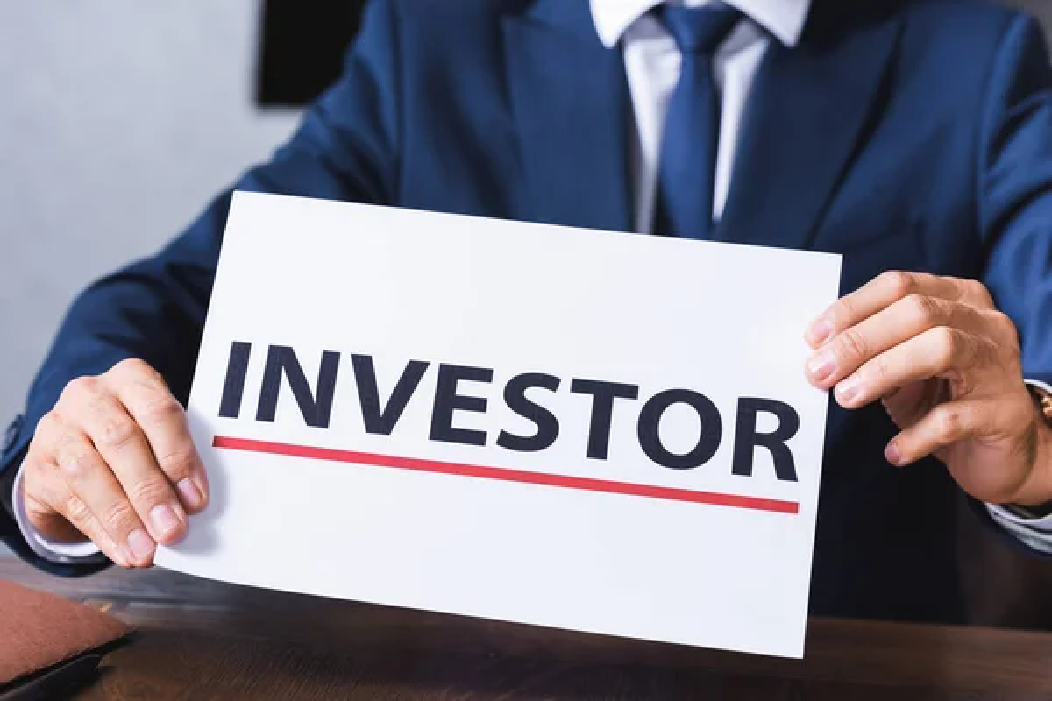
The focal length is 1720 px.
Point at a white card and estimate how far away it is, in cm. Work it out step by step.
Position in the image: (514, 419)
Edge pixels: (199, 377), (819, 467)
Span in the image = sqrt((819 - 199)**2 + (467 - 377)**2) = 626 px
Actual span ~ 29.5 cm
Depth = focal length * actual span / span in the image = 1720 * 29.5 / 626 = 81.1 cm
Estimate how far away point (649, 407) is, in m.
0.805
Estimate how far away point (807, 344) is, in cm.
80.7
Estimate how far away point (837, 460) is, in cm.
109.9
